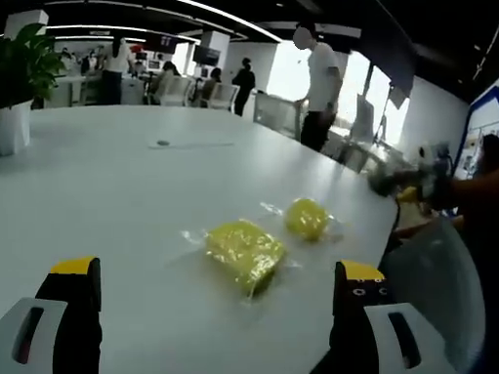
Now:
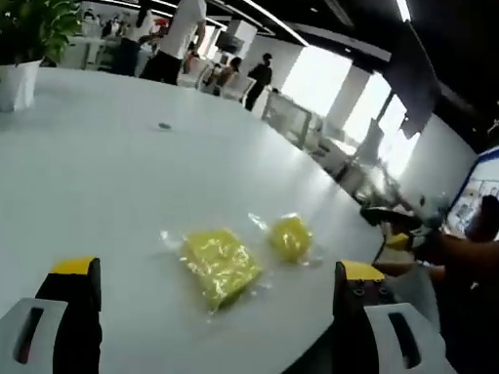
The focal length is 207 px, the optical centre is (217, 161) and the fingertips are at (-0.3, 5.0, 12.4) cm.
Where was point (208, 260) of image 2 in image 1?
[234, 250]
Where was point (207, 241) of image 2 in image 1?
[229, 233]
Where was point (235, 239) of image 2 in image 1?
[255, 227]
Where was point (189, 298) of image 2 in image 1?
[221, 288]
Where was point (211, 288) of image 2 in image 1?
[243, 273]
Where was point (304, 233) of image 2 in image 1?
[319, 212]
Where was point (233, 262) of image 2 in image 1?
[258, 247]
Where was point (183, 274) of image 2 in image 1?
[211, 268]
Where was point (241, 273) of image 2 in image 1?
[268, 256]
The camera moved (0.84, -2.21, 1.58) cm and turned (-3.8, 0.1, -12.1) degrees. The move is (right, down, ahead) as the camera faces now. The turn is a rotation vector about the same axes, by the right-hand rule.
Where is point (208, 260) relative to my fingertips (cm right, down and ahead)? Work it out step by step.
Same point in image 1: (234, 250)
Lens distortion: too large to triangulate
Depth by eye ≈ 21.1 cm
Right of the camera ≈ -0.9 cm
Down from the camera ≈ 11.0 cm
Offset = (right, down, depth) - fingertips = (-0.9, 11.0, 21.1) - (-0.3, 5.0, 12.4) = (-0.6, 6.0, 8.7) cm
Between the fingers? no
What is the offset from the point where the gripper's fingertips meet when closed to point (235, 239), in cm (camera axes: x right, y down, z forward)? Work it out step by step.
Same point in image 1: (255, 227)
Lens distortion: too large to triangulate
Depth by eye ≈ 25.4 cm
Right of the camera ≈ 2.4 cm
Down from the camera ≈ 10.1 cm
Offset = (right, down, depth) - fingertips = (2.4, 10.1, 25.4) - (-0.3, 5.0, 12.4) = (2.7, 5.1, 13.0) cm
Between the fingers? no
